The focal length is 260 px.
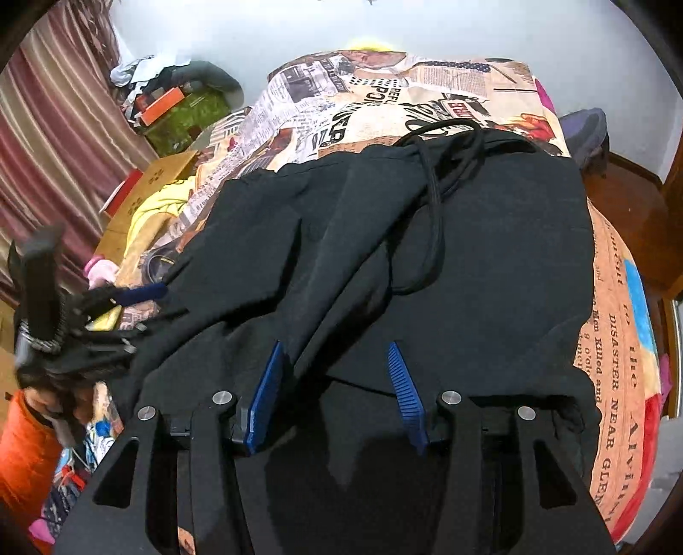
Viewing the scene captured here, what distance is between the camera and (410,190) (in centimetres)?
17.9

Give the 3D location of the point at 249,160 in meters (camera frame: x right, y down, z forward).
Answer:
(-0.181, -0.263, 0.508)

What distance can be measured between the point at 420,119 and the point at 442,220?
8.73 inches

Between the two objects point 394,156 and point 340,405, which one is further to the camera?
point 394,156

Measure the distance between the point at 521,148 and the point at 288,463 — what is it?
29.8cm

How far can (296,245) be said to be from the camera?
0.216 m

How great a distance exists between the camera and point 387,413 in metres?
0.119

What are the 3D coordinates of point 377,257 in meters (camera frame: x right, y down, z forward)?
(0.027, -0.015, 0.158)

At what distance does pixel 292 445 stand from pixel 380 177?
191mm

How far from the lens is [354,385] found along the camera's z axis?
0.135 metres

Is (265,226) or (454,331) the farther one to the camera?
(265,226)

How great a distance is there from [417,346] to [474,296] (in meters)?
0.043

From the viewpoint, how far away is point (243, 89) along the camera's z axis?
4.255ft

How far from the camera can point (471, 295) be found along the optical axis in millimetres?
133

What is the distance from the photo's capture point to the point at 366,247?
16.0 cm

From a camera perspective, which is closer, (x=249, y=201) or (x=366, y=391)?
(x=366, y=391)

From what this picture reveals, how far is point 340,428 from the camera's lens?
123mm

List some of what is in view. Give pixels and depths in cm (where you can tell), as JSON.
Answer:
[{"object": "striped curtain", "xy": [55, 128]}, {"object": "cardboard box", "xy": [149, 188], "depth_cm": 69.9}]
